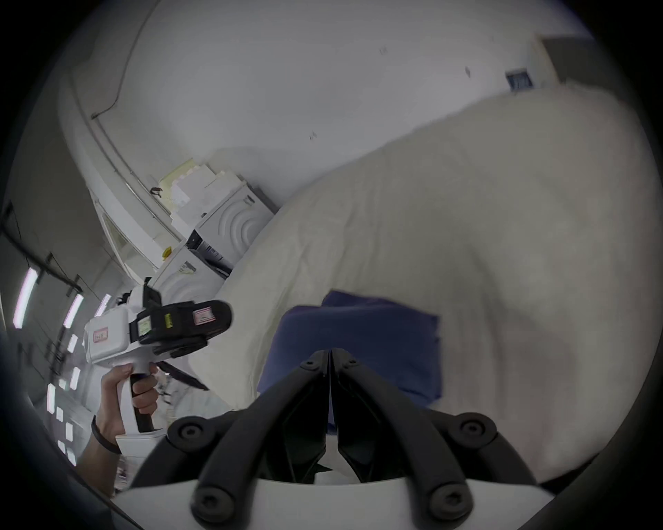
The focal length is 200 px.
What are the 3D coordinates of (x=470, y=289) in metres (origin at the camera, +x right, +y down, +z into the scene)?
(0.148, 0.026, 0.176)

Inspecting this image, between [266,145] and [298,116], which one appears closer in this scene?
[298,116]

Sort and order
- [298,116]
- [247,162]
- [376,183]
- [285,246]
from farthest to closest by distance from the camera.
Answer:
[247,162]
[298,116]
[285,246]
[376,183]

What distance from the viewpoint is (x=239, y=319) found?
1.659 ft

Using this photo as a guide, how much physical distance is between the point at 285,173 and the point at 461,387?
146.2 centimetres

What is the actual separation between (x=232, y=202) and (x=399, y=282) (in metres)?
1.267

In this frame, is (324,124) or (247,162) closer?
(324,124)

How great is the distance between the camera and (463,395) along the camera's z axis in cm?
11.7

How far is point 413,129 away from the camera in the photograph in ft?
2.758

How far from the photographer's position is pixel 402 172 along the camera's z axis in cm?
46.5

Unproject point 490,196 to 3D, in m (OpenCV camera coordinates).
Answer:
(0.244, -0.106, 0.226)

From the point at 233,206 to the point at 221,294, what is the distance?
0.668 m

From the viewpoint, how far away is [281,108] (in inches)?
36.30

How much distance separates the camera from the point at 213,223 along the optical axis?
1.030 meters

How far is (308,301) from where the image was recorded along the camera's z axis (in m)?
0.353

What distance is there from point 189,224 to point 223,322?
108.6cm

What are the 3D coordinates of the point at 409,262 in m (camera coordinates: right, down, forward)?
(0.109, -0.005, 0.260)

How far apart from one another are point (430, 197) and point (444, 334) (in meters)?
0.259

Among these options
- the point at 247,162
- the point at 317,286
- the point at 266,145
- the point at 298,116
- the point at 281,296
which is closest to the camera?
the point at 317,286

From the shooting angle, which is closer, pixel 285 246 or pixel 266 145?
pixel 285 246

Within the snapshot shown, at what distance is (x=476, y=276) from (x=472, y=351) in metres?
0.084

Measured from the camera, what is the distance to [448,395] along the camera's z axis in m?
0.125

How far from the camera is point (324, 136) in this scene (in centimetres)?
102.0
